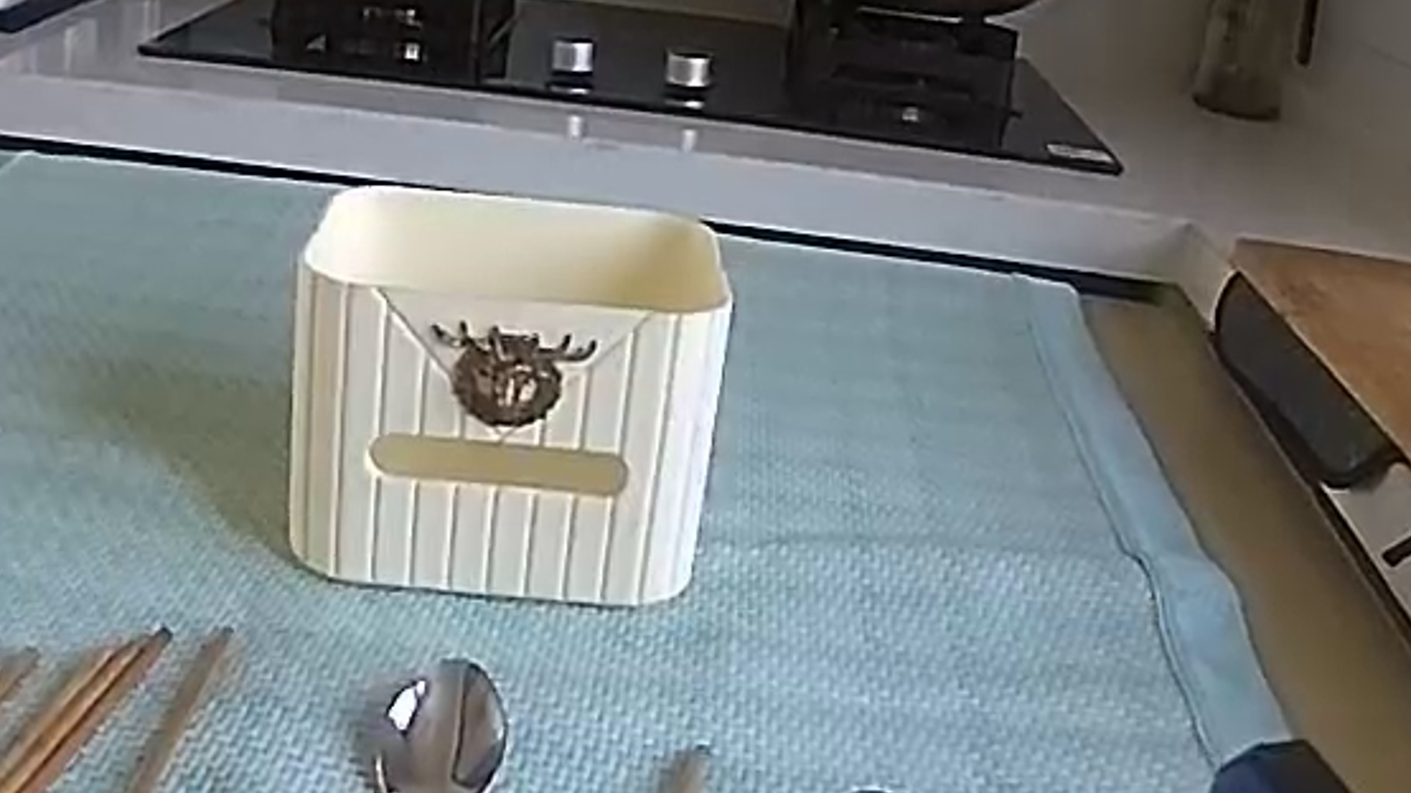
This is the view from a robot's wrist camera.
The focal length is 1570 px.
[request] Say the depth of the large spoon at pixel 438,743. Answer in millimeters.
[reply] approx. 482 millimeters
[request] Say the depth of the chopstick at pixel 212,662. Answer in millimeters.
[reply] approx. 534 millimeters
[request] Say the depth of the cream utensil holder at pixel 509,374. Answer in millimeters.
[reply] approx. 568 millimeters
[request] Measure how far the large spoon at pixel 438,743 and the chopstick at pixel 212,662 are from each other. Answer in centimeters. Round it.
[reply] approx. 10 centimeters
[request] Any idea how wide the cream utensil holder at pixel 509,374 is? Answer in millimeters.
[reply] approx. 157 millimeters
